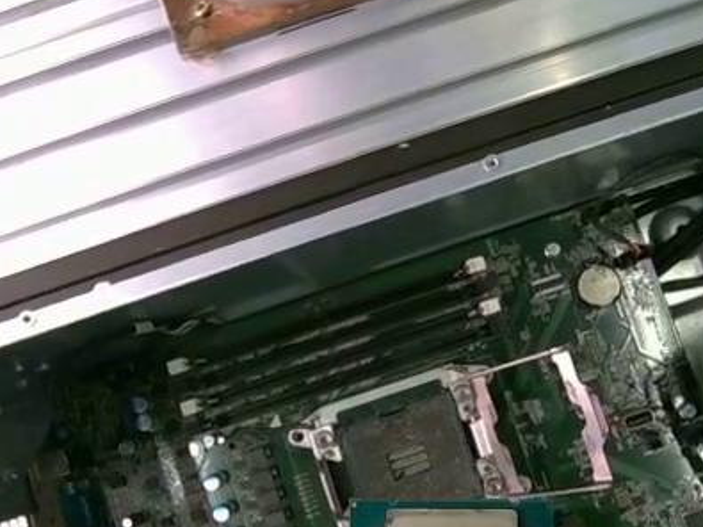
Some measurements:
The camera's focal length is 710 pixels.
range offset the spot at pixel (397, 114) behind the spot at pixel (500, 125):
18.2 centimeters
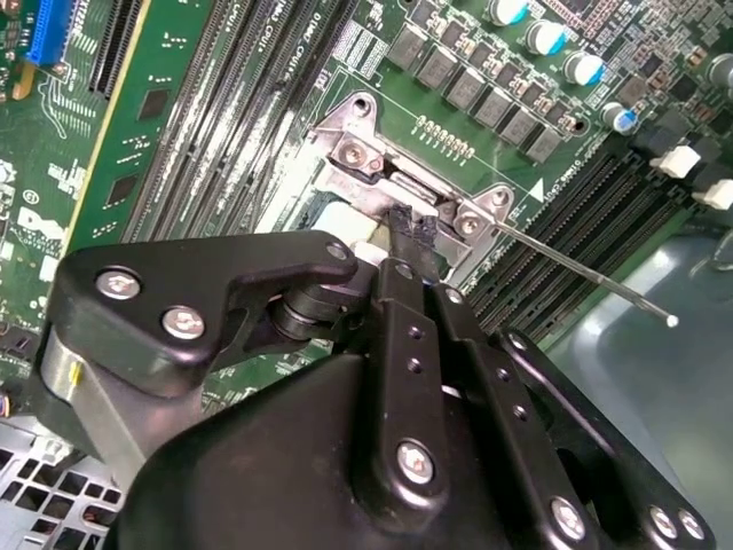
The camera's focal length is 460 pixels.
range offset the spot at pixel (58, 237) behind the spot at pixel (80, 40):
3.5 centimeters
